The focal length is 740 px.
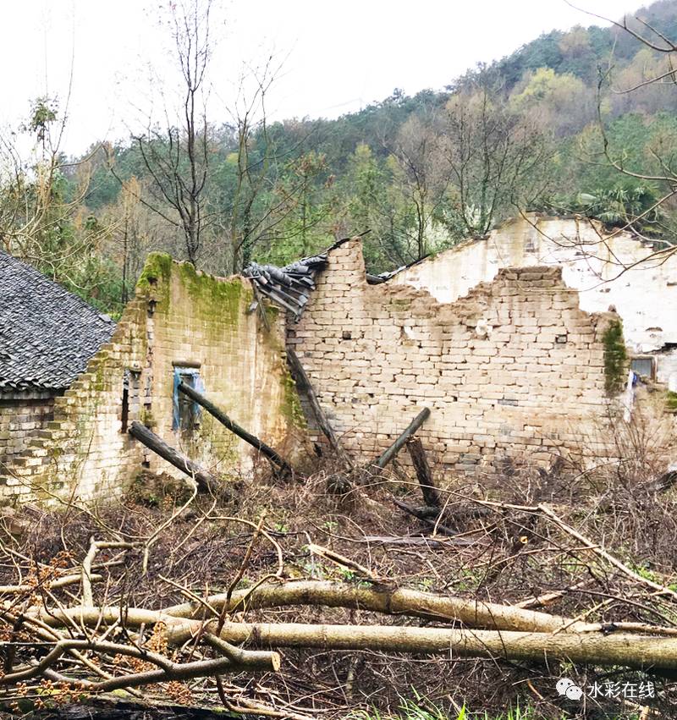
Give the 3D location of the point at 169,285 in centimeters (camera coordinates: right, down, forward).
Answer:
(-223, -98, 976)

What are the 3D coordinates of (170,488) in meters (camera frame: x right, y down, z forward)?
(-2.14, 1.64, 9.43)

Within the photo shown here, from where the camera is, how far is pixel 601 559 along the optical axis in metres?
4.85

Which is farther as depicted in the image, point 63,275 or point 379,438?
point 63,275

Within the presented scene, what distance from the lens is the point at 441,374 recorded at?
11719 millimetres

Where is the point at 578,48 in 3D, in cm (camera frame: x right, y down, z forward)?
(1382, -1794, 4259)

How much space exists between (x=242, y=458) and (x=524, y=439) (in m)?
4.31

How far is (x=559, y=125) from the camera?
31.4 metres

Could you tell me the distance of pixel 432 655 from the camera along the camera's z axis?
169 inches

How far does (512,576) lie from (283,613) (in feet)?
4.99

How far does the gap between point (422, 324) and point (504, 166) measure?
14854mm

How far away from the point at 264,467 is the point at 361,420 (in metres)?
2.14

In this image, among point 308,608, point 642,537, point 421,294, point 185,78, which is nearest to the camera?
point 308,608

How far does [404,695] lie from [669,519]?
3318mm

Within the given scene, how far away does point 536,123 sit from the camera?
26375 mm

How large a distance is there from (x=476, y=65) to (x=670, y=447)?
33501mm

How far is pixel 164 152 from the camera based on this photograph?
22875 millimetres

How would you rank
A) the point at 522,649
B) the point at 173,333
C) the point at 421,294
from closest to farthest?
the point at 522,649, the point at 173,333, the point at 421,294

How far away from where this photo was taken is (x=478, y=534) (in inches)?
275

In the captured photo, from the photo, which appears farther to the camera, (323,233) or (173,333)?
(323,233)

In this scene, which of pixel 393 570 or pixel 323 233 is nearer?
pixel 393 570

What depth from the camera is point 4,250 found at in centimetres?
1859

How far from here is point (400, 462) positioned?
11750 millimetres
